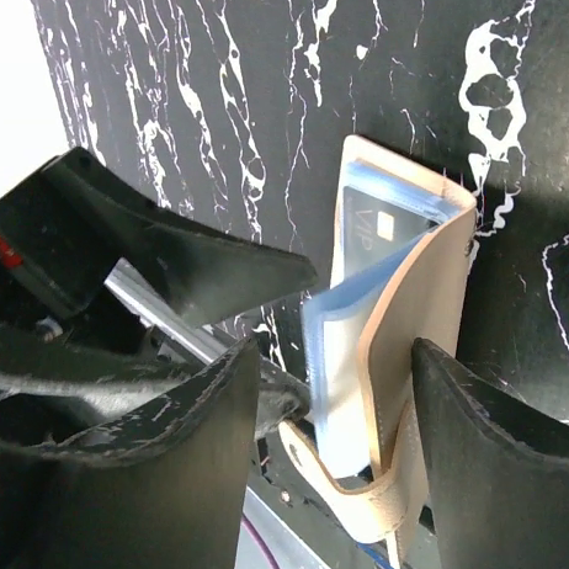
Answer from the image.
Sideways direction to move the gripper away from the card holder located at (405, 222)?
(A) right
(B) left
B
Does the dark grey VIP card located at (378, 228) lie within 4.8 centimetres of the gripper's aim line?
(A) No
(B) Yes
B
